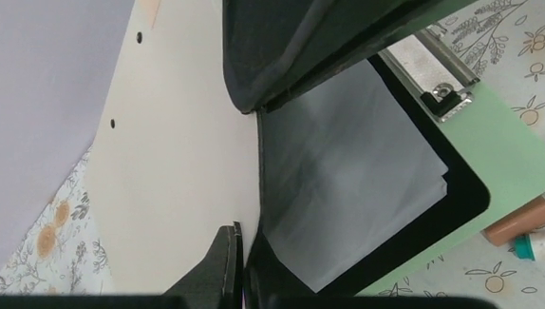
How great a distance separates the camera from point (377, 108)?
15.4cm

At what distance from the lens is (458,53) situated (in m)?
0.251

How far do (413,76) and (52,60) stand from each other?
1.046 ft

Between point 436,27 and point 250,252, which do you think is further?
point 436,27

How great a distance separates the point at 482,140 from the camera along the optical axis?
0.219 m

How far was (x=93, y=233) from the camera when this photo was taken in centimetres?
40.7

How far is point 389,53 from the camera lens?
0.240m

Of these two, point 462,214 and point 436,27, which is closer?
point 462,214

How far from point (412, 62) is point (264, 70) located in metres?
0.167

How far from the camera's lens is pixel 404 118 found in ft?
0.481

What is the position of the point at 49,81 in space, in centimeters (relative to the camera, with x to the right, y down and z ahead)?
(-21.4, -7.0, 38.4)

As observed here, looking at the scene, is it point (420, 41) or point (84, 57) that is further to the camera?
point (84, 57)

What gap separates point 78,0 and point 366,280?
0.338 meters

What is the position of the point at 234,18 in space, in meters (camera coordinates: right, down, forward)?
(-0.008, -0.030, 0.092)

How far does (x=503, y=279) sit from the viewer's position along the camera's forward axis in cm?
20.6

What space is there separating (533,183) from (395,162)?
9.8cm

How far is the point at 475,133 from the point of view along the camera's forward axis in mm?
222
